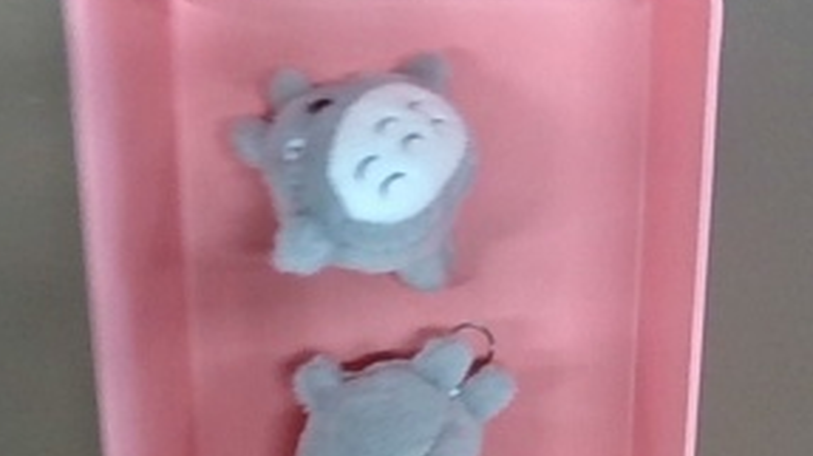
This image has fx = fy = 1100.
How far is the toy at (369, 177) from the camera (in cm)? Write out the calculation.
True size ≈ 8.6 cm
Edges: (269, 188), (475, 167)
Apparent size = sqrt((475 - 269)^2 + (188 - 167)^2) = 207 px
Distance from the camera = focal length * true size / apparent size = 1100 * 8.6 / 207 = 45.7 cm
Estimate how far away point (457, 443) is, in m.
0.50
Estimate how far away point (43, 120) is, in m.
0.51
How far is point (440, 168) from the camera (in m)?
0.45
